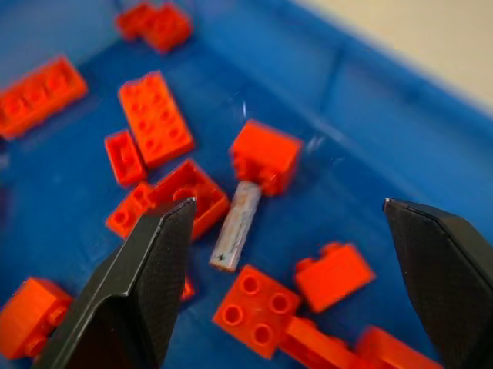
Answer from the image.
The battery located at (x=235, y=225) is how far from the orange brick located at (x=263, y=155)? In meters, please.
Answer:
0.039
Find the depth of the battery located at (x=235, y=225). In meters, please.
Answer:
0.156
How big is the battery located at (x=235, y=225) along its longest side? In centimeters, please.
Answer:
4.9
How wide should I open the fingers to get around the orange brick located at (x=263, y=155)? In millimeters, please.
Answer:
38
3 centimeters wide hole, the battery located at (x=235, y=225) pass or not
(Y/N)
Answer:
Y.
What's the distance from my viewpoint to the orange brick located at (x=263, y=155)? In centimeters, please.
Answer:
15.4
